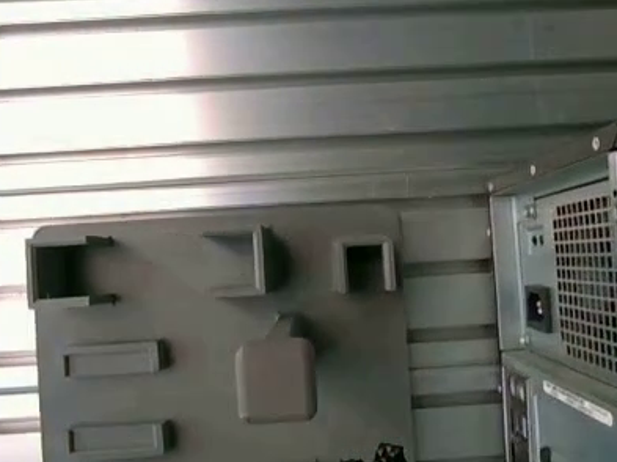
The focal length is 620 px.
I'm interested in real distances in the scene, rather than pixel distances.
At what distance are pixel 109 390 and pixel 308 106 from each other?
20.7 cm

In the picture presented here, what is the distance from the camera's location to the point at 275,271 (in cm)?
37.1

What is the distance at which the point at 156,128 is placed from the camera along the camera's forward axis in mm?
382

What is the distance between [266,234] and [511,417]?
0.175 metres

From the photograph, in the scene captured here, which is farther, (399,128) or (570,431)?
(399,128)

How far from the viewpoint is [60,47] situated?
1.265ft

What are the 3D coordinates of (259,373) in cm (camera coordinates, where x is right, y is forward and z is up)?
(-1.8, 22.9, -5.2)

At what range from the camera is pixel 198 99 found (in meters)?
0.382

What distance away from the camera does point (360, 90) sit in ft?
1.252

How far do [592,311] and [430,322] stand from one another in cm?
11.8

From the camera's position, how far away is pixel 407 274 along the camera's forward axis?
0.377 metres

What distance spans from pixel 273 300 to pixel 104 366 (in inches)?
4.11

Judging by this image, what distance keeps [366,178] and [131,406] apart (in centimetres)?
19.4

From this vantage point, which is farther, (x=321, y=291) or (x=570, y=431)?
(x=321, y=291)

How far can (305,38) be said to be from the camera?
384 mm

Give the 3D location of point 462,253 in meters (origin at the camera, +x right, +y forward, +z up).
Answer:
(0.093, 0.376, -0.014)

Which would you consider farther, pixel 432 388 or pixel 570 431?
pixel 432 388

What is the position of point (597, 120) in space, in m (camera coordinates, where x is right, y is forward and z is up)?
(0.178, 0.379, 0.068)

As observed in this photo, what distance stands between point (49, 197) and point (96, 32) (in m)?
0.105

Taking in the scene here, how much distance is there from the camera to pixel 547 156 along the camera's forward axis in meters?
0.275

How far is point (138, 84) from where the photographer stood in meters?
0.384
